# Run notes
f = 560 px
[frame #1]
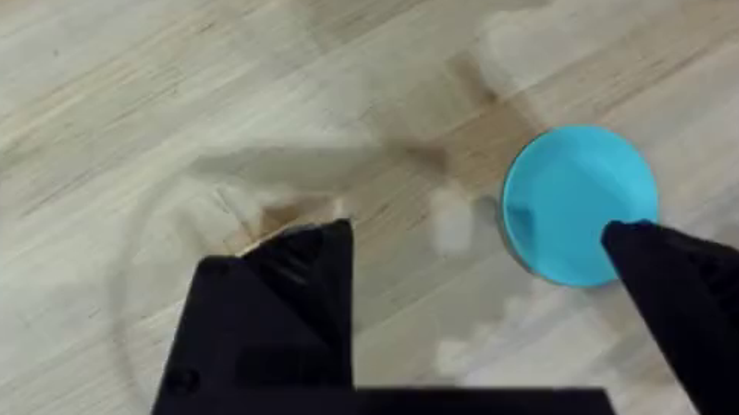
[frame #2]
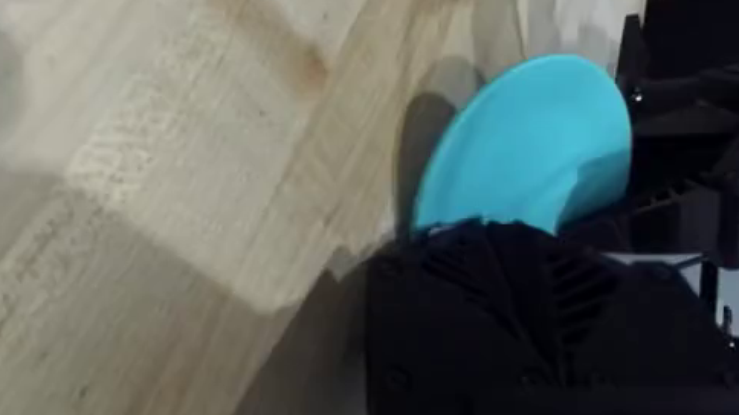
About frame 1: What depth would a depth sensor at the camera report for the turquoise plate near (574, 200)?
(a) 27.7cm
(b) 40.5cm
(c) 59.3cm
(b) 40.5cm

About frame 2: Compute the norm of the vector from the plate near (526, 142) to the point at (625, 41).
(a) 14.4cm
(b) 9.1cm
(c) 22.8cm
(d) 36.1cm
(d) 36.1cm

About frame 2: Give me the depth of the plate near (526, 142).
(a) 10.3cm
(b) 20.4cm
(b) 20.4cm

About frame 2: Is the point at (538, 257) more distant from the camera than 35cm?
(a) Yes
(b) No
(b) No

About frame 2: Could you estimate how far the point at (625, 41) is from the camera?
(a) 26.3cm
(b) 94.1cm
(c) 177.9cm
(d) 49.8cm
(d) 49.8cm

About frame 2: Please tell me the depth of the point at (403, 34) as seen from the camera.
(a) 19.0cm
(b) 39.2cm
(a) 19.0cm

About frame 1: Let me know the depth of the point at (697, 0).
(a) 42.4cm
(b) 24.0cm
(a) 42.4cm

